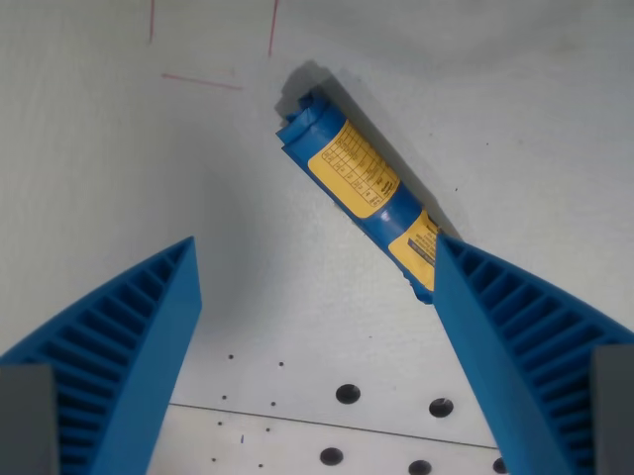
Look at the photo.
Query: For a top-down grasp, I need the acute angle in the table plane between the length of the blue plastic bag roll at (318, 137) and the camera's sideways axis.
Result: Approx. 49 deg.
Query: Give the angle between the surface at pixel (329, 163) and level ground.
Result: Approx. 14 deg.
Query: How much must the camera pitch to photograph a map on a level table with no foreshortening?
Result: Approx. 24 deg.
